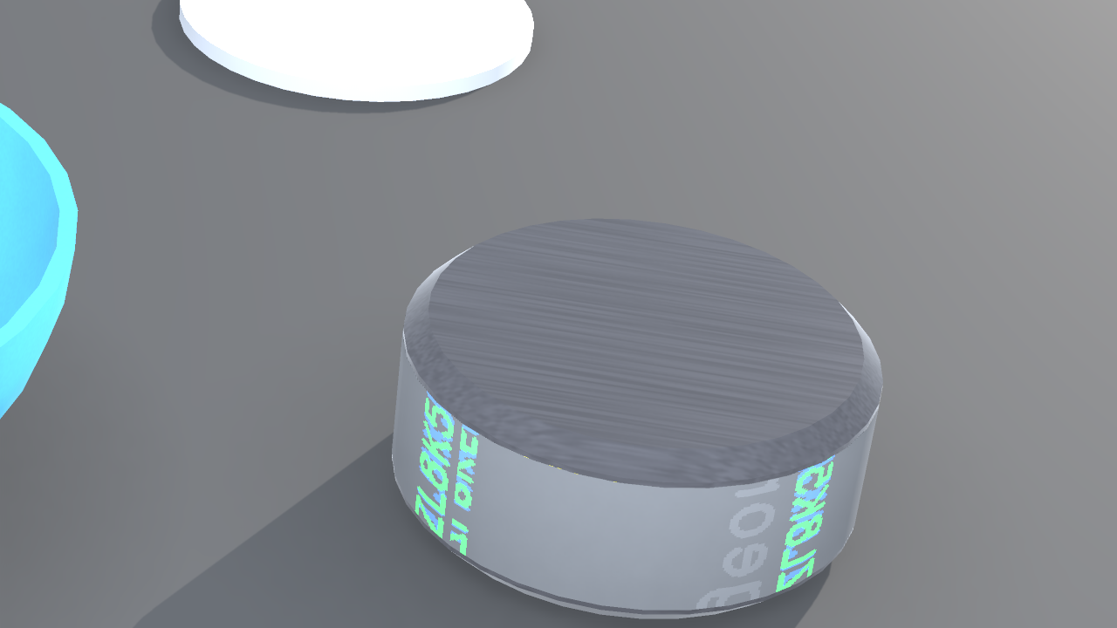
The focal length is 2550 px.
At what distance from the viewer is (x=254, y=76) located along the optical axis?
1.946 feet

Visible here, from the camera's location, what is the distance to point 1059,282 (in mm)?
552

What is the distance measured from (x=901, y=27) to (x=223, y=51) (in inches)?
7.07

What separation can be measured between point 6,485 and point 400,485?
2.71 inches

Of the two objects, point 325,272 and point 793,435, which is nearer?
point 793,435

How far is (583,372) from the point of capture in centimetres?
43.3

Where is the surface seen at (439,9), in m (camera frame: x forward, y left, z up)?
(0.630, 0.029, 0.075)

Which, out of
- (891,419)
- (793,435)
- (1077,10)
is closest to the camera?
(793,435)

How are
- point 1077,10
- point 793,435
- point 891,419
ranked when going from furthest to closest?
1. point 1077,10
2. point 891,419
3. point 793,435

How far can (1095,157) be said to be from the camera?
1.992 ft

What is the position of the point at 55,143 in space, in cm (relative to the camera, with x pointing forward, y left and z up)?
(55.7, 11.0, 3.7)

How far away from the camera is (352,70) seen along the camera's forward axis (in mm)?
595

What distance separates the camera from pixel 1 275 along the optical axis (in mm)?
452

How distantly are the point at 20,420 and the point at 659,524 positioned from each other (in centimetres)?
12.4

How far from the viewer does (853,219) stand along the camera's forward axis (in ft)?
1.860

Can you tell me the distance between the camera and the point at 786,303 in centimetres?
46.1

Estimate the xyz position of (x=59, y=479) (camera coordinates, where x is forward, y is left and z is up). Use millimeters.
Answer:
(450, 88, -29)

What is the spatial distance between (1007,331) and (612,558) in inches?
5.63

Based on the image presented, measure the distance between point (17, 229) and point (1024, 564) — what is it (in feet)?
0.621

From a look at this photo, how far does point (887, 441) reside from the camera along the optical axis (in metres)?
0.490

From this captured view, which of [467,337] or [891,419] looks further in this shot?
[891,419]

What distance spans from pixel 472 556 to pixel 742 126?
19.7 centimetres
